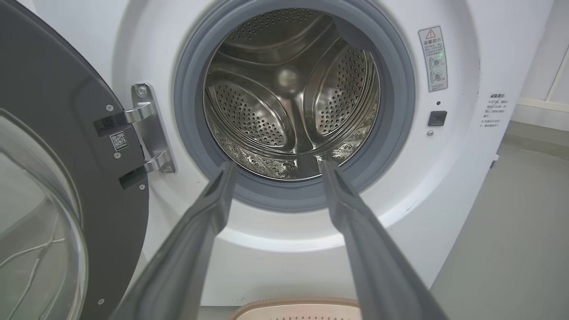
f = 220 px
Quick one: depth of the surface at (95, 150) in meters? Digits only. 0.242
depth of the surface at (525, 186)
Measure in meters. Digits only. 0.887
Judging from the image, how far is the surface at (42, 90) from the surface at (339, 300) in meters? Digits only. 0.521
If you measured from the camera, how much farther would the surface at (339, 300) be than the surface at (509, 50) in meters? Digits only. 0.161
